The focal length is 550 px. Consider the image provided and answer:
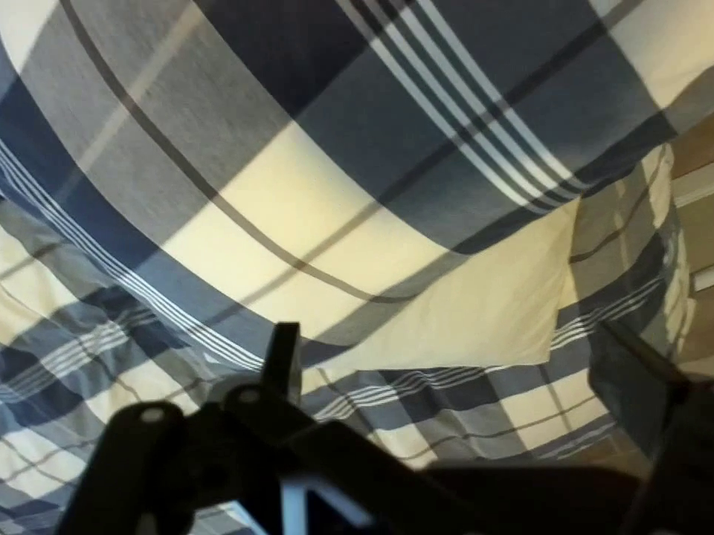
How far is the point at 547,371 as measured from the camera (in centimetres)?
84.1

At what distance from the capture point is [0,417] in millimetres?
909

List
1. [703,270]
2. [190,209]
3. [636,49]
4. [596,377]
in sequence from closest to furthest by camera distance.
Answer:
[596,377], [636,49], [190,209], [703,270]

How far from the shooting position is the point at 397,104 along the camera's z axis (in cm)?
31.6

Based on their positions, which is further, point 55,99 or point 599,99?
point 55,99

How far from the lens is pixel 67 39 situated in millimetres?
353

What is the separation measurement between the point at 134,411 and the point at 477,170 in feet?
0.914

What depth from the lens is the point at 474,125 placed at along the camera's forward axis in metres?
0.321

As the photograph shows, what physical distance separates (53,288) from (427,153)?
607mm

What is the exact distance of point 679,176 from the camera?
151.8cm

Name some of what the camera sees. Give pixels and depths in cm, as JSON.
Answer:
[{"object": "checked black pillow", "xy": [306, 149], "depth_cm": 33.6}, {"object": "white pillow", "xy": [492, 312], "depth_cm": 67.3}]

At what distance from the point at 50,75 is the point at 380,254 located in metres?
0.258

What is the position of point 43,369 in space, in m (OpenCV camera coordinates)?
(-0.480, 0.157, 0.826)

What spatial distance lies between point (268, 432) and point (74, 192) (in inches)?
14.41

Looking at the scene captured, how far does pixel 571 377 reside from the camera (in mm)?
852

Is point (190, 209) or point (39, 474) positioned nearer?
point (190, 209)

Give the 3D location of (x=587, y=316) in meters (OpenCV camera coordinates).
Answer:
(0.325, 0.069, 0.776)

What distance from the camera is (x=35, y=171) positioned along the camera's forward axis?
1.352 feet
